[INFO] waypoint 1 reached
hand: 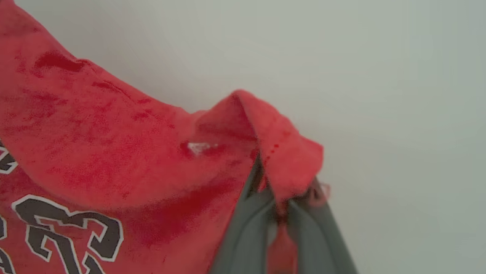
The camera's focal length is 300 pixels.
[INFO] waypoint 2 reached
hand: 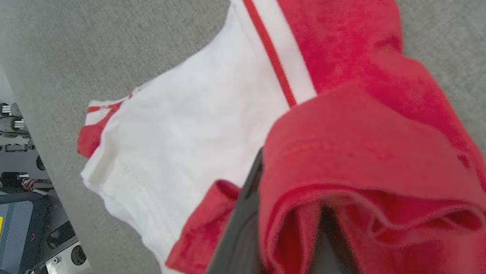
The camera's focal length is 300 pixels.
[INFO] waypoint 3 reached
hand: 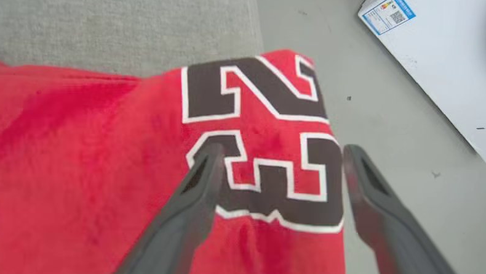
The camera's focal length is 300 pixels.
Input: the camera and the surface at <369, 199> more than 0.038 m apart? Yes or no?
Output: yes
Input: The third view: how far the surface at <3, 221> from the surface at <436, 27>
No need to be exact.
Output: 0.77 m
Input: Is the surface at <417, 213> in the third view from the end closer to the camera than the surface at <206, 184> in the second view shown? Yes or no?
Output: no
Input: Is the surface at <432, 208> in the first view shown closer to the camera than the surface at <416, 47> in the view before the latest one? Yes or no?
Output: no
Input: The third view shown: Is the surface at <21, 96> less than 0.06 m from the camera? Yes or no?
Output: no
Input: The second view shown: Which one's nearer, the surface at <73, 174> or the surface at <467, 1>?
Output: the surface at <467, 1>
